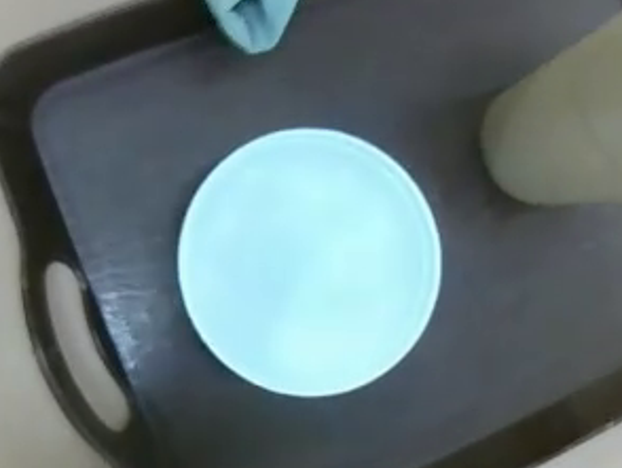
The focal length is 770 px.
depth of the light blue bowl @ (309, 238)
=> 344mm
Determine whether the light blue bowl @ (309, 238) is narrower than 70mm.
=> Nope
